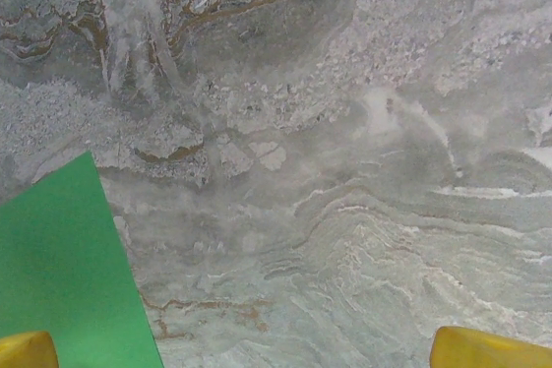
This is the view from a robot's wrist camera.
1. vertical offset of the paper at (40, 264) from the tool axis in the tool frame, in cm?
6.0 cm down
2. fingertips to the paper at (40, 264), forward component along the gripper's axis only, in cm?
12.4 cm
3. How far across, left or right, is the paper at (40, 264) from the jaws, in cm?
12.1 cm left
